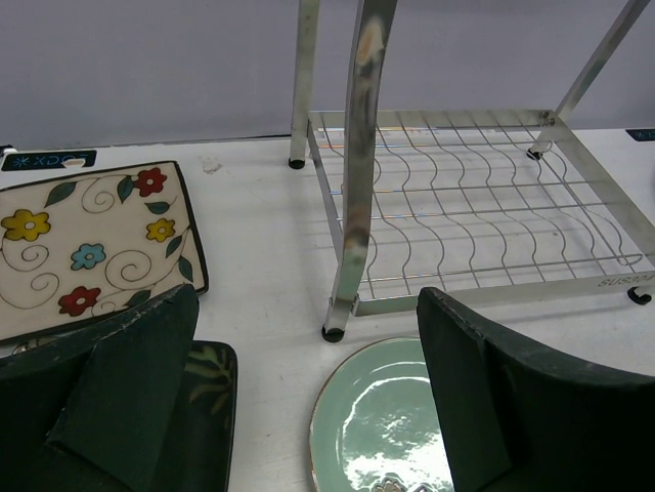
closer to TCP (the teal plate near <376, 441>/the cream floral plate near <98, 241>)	the teal plate
